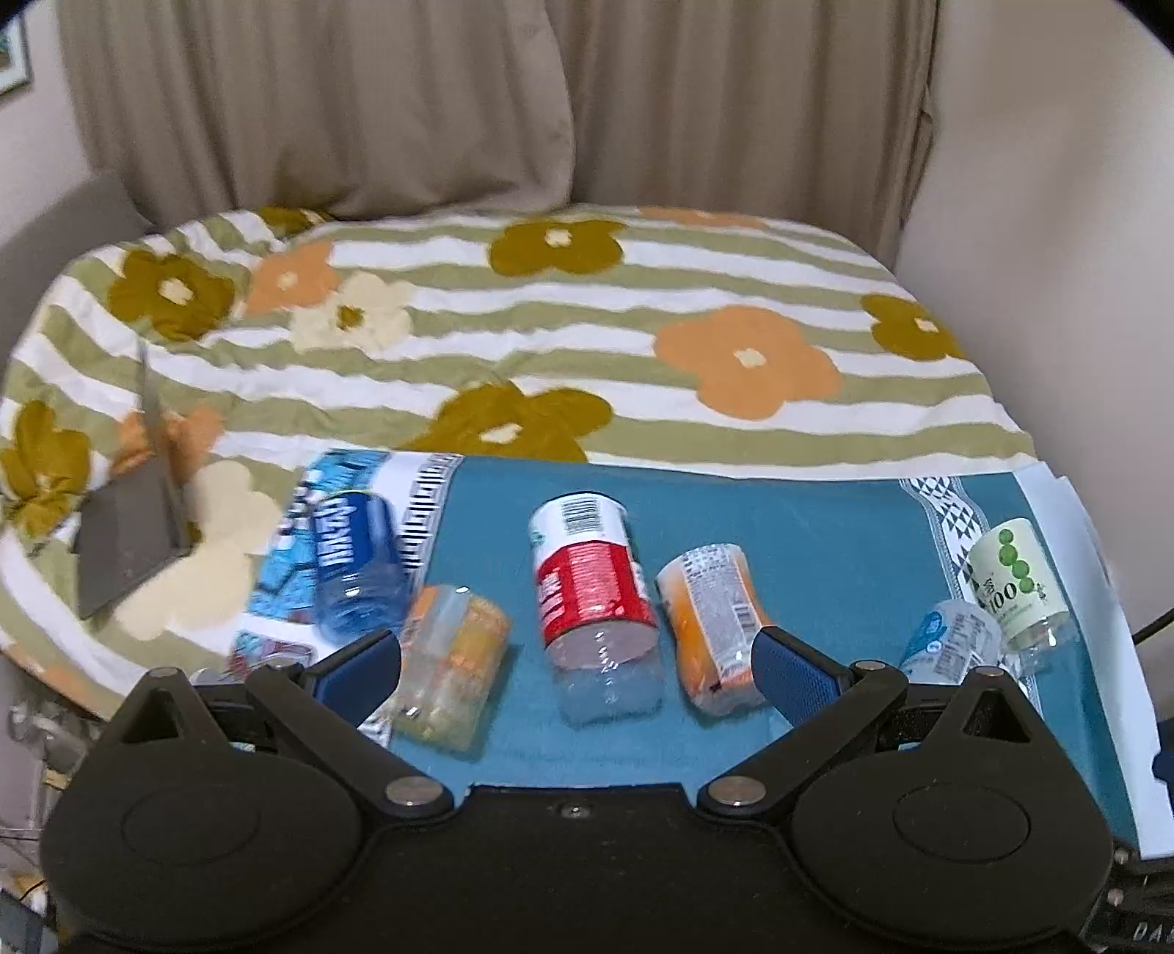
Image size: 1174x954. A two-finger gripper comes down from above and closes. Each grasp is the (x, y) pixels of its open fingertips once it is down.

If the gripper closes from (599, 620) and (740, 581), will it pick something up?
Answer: No

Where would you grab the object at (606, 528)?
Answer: [[522, 618], [662, 596]]

